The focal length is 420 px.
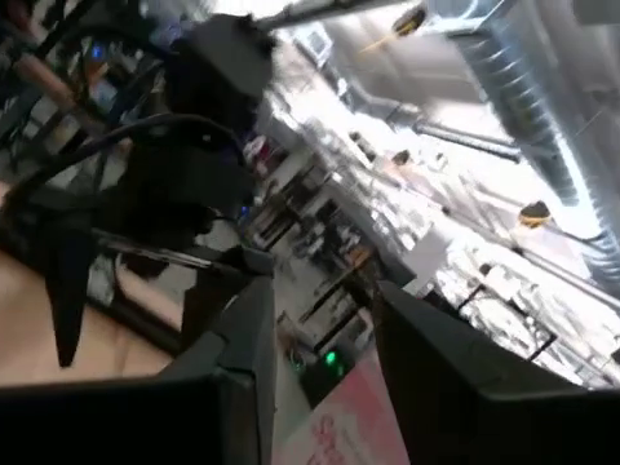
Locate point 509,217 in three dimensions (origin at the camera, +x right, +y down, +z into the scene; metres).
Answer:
(2.203, -0.164, 4.743)

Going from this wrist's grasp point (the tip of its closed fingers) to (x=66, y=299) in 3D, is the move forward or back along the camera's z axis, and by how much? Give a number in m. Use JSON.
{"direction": "forward", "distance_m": 0.129}

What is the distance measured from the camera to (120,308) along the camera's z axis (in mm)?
687

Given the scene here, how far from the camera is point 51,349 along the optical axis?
515 mm

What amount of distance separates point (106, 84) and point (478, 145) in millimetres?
3363

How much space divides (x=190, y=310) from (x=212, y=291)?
2.6 centimetres

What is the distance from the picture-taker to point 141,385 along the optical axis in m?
0.038

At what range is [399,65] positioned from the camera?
4.585 meters

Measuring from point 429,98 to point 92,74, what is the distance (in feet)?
12.067

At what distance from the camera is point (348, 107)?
5419 millimetres

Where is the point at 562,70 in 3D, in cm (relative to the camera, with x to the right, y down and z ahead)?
(171.7, -110.4, 291.7)

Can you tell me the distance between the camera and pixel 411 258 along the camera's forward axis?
17.083 feet

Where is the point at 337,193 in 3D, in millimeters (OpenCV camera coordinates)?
(349, -507, 5445)

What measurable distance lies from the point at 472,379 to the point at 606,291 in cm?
478.7

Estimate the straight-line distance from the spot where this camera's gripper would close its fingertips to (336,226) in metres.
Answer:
5.273

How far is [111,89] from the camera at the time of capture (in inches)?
81.07

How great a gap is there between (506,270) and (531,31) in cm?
289.4

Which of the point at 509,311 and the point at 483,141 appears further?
the point at 509,311

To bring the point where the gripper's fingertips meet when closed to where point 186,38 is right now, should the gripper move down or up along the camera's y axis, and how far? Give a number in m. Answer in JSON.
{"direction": "up", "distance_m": 0.138}

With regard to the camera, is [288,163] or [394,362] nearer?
[394,362]

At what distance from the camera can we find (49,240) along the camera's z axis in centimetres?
23.5

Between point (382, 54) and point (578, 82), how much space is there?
2.211 metres

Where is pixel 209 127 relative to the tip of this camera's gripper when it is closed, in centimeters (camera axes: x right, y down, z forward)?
(-7.3, -8.9, 16.9)

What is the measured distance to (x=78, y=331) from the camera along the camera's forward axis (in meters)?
0.246

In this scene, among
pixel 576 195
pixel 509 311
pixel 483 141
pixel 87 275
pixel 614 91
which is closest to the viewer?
pixel 87 275

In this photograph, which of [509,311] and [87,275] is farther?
[509,311]

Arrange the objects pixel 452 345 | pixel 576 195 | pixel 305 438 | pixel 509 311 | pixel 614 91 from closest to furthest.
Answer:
1. pixel 452 345
2. pixel 305 438
3. pixel 614 91
4. pixel 576 195
5. pixel 509 311
